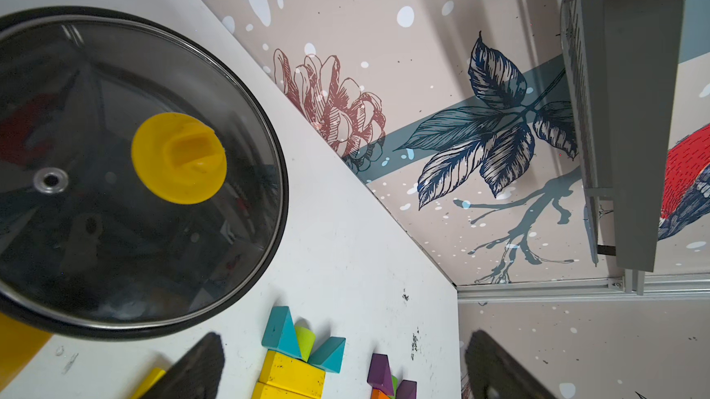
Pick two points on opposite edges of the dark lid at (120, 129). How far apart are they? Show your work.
Real size: about 15.9 cm
Edges: (120, 14), (120, 332)
Size in pixels = 332 - 14 = 318 px
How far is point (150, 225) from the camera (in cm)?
13.9
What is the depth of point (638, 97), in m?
0.209
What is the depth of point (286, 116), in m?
0.428
